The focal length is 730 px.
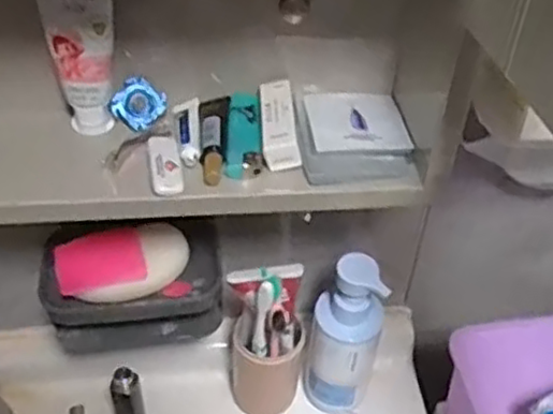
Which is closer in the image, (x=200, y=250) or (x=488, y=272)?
(x=200, y=250)

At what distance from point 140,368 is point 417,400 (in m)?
0.261

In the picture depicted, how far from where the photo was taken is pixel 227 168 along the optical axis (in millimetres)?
453

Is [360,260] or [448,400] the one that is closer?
[360,260]

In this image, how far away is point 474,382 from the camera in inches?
22.75

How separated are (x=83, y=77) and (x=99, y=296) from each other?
0.156 metres

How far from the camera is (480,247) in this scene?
701mm

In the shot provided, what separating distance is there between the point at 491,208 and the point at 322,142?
0.885ft

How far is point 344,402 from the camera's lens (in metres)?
0.642

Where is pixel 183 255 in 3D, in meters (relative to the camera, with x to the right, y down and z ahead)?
(-0.070, 0.036, 0.549)

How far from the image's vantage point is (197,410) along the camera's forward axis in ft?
2.205

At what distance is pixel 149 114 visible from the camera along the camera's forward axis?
482mm

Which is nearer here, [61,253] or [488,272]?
[61,253]

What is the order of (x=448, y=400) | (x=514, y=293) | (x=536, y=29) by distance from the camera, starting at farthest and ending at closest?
(x=514, y=293), (x=448, y=400), (x=536, y=29)

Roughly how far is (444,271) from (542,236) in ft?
0.326

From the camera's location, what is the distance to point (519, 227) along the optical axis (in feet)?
2.253

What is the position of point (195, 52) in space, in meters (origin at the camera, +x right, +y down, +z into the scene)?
(-0.058, -0.112, 0.532)

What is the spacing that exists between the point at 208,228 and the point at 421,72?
0.642ft

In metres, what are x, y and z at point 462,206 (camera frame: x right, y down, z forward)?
(0.171, 0.000, 0.670)

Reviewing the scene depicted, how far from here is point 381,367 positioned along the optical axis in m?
0.687

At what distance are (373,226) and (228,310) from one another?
0.152m

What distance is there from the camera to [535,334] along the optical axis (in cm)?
62.1

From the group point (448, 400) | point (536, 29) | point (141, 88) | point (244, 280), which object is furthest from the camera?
point (448, 400)
